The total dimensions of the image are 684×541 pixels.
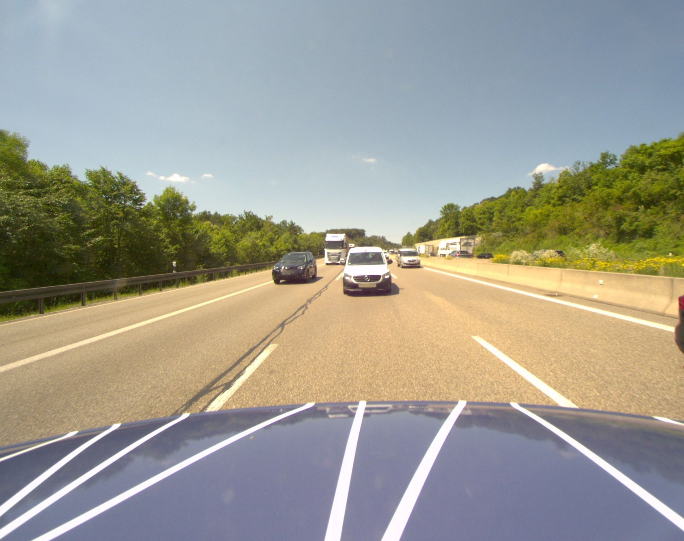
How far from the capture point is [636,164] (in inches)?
1590

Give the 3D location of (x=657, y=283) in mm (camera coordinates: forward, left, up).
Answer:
(3523, -4085, -170)

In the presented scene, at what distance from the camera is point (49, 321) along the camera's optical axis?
8972mm

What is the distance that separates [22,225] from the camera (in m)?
13.2

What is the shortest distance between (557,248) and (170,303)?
5532 centimetres

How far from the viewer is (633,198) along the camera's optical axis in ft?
118

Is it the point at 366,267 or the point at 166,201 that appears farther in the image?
the point at 166,201

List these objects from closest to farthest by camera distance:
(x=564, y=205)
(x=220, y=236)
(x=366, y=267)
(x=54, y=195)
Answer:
(x=366, y=267), (x=54, y=195), (x=220, y=236), (x=564, y=205)

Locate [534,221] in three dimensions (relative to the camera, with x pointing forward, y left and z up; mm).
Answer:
(58365, -40491, 10277)

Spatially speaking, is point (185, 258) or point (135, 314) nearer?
point (135, 314)

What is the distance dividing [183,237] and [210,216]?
57.4 m

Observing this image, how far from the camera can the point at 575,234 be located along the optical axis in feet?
154

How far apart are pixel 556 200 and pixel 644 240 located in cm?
2896

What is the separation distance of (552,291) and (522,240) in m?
58.7

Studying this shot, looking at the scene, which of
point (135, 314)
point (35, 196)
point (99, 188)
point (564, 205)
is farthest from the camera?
point (564, 205)

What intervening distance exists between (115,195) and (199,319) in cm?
1809

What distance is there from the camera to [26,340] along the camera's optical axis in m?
7.05

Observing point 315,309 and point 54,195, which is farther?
point 54,195

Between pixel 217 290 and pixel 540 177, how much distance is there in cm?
7681

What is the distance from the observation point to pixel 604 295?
24.5 feet

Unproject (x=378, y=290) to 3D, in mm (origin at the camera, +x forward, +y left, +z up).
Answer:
(12209, -1589, -792)

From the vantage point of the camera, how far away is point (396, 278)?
1779 centimetres

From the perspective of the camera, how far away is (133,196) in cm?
2159
